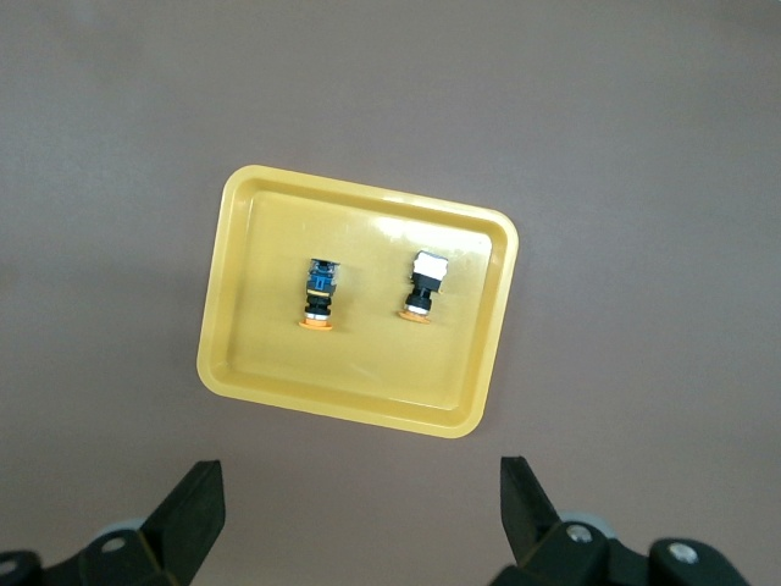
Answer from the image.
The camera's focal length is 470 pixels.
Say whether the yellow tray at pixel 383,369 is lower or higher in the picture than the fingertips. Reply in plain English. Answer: In the picture, the yellow tray at pixel 383,369 appears higher than the fingertips.
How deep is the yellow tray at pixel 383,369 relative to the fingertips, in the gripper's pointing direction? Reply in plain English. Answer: About 39.2 centimeters along the axis.
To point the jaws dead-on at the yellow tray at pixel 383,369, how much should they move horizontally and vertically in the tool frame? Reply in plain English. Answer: It's 0.3 centimeters right and 7.4 centimeters down in the gripper's frame.
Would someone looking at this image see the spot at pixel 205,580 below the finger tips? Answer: Yes.
